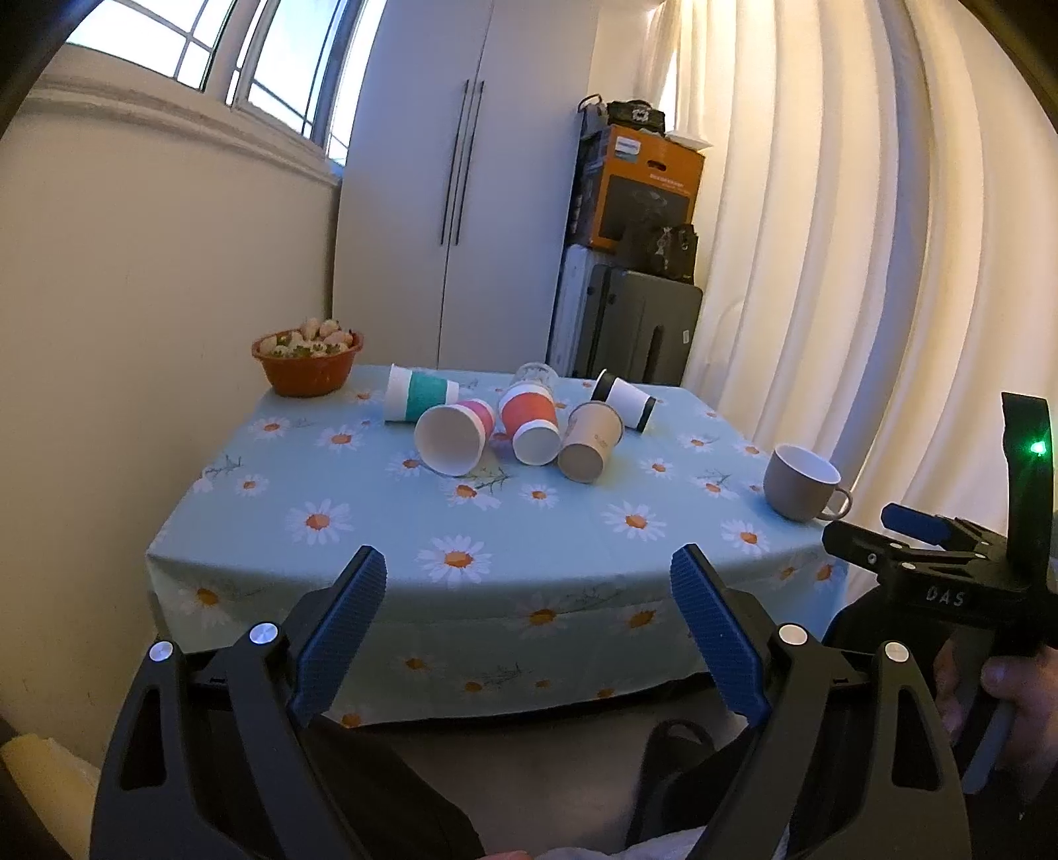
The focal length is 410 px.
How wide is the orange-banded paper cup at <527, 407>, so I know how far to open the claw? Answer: 6.1cm
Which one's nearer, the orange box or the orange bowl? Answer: the orange bowl
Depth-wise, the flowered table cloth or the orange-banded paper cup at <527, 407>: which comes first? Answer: the flowered table cloth
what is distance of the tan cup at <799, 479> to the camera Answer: 39.7cm
